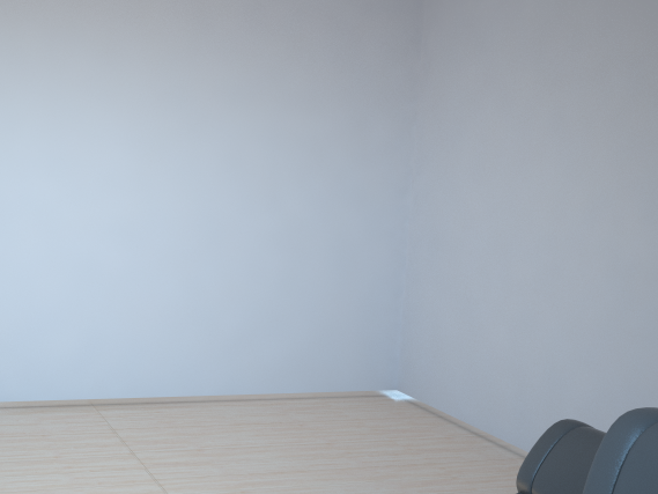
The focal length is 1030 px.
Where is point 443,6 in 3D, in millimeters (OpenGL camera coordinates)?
(782, 1659, -7281)

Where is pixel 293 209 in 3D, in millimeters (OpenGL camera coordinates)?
(-255, 259, -7241)

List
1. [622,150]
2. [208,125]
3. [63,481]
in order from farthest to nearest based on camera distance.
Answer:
[208,125], [622,150], [63,481]

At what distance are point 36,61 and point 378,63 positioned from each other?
2.41m

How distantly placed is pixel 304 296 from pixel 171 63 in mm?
1882

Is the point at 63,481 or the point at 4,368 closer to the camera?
the point at 63,481

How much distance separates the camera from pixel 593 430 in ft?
10.2

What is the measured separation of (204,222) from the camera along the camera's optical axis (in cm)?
697

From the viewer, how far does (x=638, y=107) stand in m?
5.50

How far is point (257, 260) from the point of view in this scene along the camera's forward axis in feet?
23.5

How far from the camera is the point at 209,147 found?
6.94m

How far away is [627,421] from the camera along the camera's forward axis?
79.7 inches

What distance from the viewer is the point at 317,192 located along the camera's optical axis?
731 centimetres

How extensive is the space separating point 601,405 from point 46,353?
11.3ft

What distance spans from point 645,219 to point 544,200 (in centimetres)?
85

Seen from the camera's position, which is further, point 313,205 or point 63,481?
point 313,205

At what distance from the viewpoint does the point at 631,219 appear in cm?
551

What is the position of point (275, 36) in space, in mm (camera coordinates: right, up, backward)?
(-367, 1433, -7062)

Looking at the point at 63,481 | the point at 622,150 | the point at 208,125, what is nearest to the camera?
the point at 63,481

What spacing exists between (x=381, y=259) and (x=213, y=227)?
1318mm

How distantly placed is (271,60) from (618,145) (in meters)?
2.51

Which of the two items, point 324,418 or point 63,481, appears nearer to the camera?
point 63,481

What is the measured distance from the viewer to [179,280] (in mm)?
6942
